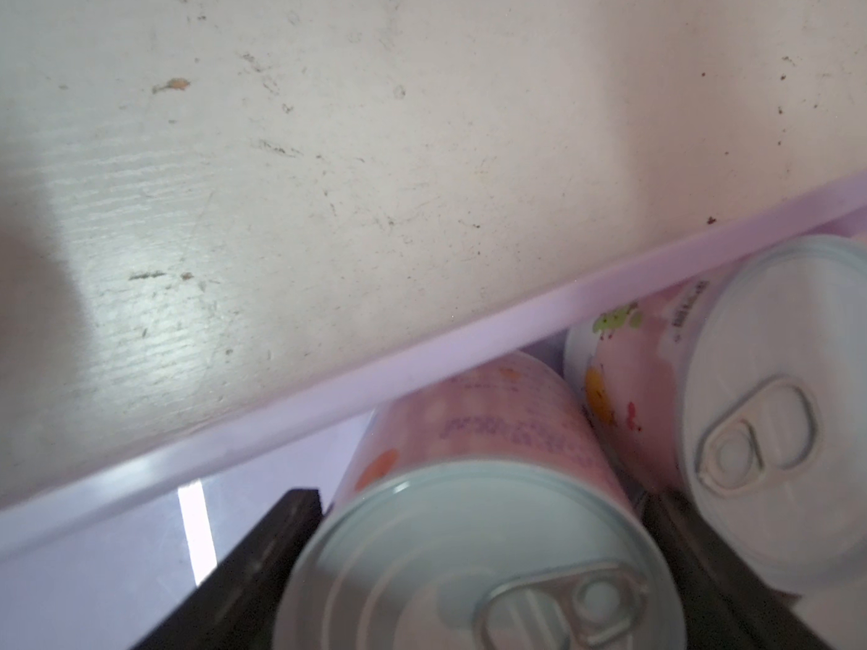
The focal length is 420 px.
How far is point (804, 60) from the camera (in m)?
0.175
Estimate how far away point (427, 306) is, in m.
0.145
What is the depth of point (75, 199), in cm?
12.7
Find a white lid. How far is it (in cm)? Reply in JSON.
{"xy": [817, 391], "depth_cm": 9.3}
